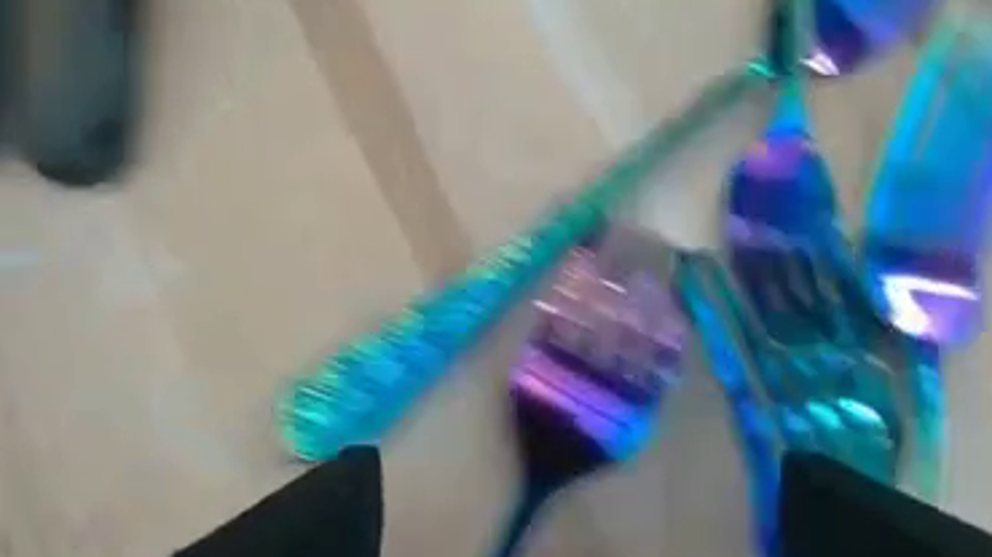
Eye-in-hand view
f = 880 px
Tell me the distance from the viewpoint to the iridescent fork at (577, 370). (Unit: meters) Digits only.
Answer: 0.149
